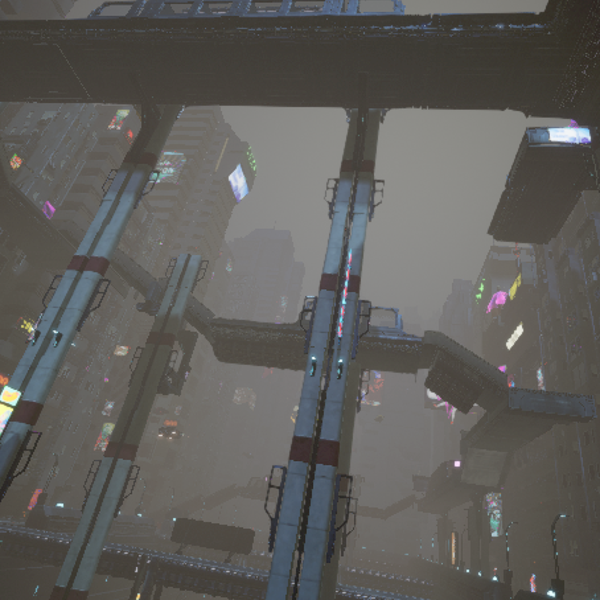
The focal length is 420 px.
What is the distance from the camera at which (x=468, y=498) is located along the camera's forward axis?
196ft

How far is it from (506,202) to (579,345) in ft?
58.5

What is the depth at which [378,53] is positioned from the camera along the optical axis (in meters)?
25.6

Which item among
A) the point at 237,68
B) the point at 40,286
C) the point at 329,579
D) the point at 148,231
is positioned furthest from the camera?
the point at 148,231

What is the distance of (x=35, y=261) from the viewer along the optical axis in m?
49.4

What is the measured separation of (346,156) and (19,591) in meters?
46.4

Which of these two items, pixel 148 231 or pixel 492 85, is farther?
pixel 148 231

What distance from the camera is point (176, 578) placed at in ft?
109

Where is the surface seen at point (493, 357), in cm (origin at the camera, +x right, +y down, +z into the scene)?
(3586, 1063, 7544)

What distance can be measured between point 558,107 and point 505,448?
1302 inches

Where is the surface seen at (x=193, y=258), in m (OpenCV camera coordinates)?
(-9.55, -3.76, 39.47)

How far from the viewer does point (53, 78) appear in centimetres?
3193

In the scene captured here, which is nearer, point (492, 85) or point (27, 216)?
point (492, 85)

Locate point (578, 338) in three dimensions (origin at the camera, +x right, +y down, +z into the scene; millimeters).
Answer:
(28262, 3967, 40952)

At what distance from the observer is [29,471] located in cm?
5626

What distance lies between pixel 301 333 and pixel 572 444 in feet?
99.5

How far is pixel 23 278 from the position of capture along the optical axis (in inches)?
2010

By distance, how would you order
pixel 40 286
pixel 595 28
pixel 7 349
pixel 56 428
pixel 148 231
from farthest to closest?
1. pixel 148 231
2. pixel 56 428
3. pixel 40 286
4. pixel 7 349
5. pixel 595 28

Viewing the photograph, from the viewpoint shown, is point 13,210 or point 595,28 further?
point 13,210

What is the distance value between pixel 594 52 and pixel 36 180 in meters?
54.3

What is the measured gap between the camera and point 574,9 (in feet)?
70.7

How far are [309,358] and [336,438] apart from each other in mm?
4154

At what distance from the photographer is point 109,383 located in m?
71.3
